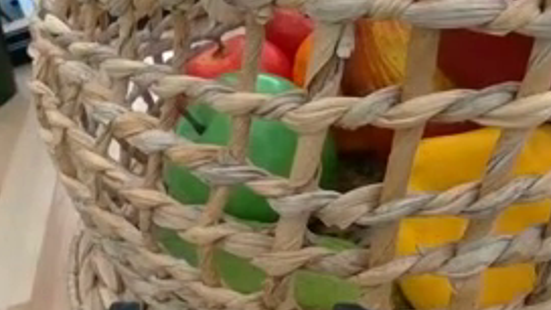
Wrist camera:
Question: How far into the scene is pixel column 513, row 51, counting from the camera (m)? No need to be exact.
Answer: Roughly 0.15 metres.

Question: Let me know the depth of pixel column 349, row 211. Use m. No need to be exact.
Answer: Around 0.17 metres.

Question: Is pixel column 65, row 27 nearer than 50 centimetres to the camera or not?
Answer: yes

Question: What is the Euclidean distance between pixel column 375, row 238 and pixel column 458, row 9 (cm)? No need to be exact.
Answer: That's roughly 6 centimetres.

